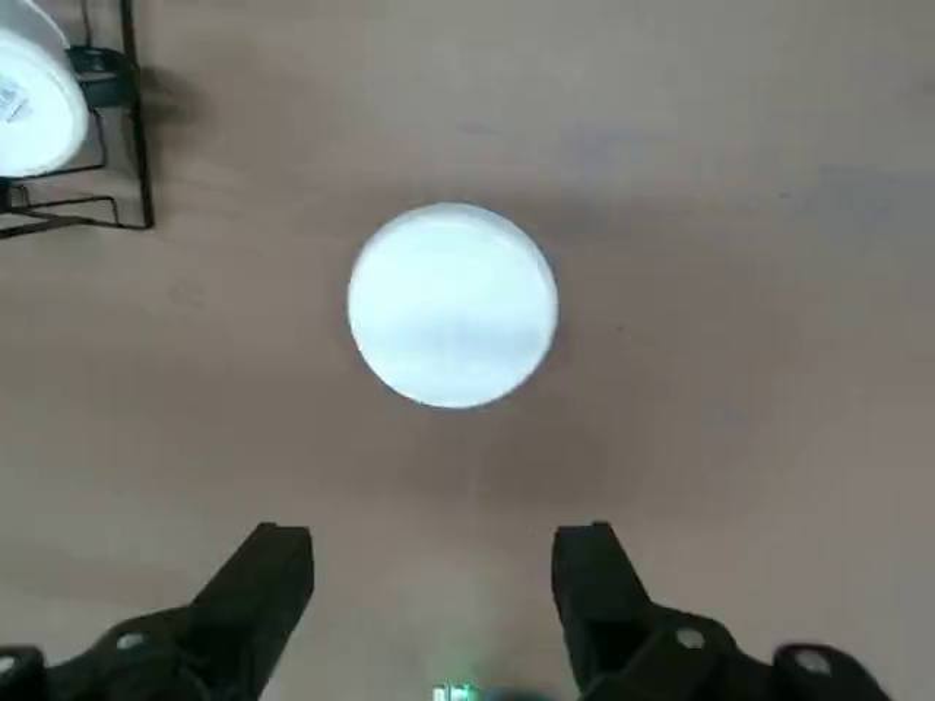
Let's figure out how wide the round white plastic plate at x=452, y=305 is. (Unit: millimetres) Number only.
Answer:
175
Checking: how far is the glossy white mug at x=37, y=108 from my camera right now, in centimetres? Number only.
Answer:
33.2
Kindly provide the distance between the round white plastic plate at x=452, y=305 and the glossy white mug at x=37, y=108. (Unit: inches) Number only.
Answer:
11.6
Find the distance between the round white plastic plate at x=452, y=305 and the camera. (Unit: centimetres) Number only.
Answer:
46.8
